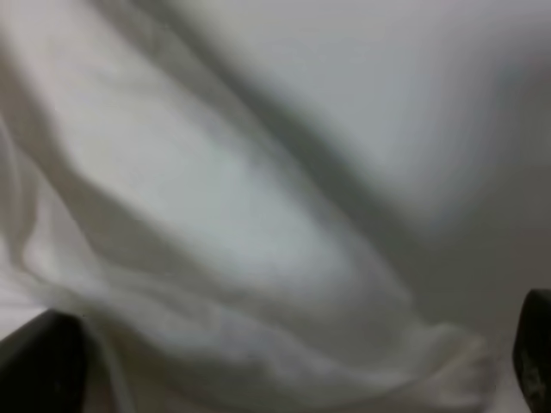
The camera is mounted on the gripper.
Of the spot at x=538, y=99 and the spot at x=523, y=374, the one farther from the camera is the spot at x=538, y=99.
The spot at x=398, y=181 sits 0.169 metres from the camera.
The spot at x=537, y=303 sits 0.113 metres from the camera.
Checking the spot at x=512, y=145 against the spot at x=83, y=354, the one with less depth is the spot at x=83, y=354.
